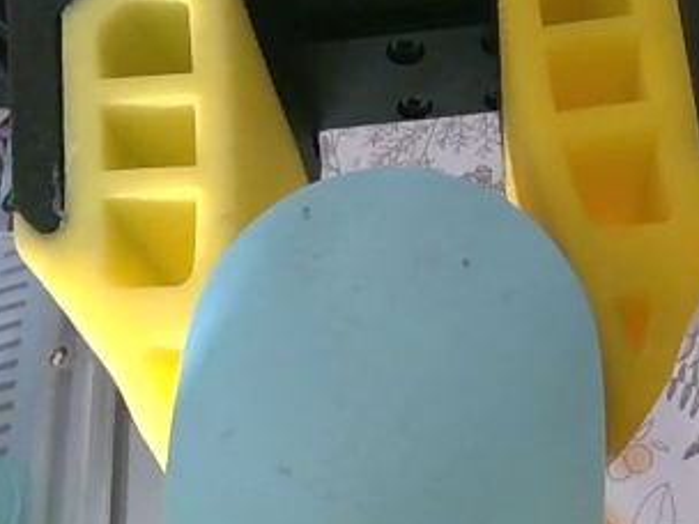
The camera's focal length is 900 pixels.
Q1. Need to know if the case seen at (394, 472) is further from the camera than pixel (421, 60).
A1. No

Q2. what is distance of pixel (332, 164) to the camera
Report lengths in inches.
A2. Somewhere near 17.4 in.

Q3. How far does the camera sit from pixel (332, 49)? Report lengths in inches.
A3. Estimated at 5.7 in.

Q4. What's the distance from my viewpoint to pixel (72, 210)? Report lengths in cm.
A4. Somewhere near 10.2 cm.

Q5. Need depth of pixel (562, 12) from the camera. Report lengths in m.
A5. About 0.105 m from the camera.

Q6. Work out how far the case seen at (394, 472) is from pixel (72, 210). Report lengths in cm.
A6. ~4.8 cm

